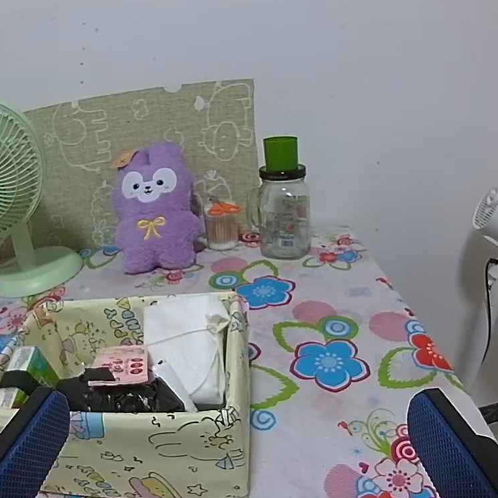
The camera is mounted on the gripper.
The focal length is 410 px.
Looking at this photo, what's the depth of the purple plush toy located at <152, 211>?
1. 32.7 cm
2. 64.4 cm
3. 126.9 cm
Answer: 2.
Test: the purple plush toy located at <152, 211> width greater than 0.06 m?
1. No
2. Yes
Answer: 2.
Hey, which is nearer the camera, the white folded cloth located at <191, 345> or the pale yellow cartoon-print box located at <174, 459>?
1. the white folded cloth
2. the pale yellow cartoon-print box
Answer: 2.
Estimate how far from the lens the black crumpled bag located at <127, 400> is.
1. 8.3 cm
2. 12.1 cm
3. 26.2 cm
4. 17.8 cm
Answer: 3.
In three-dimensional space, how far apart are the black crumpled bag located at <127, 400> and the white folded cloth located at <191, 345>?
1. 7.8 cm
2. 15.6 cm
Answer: 1.
